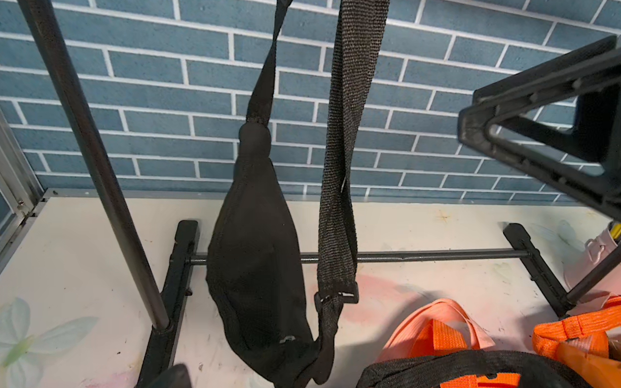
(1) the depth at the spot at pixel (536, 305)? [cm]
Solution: Roughly 49.6cm.
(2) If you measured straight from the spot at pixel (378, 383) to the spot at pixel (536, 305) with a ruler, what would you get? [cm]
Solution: Approximately 34.4cm.
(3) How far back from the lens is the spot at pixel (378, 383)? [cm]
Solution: The depth is 32.4cm.
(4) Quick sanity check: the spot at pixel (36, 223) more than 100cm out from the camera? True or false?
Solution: false
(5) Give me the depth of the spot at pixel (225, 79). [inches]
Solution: That's 18.6in.
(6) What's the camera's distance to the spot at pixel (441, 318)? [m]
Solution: 0.446m from the camera.
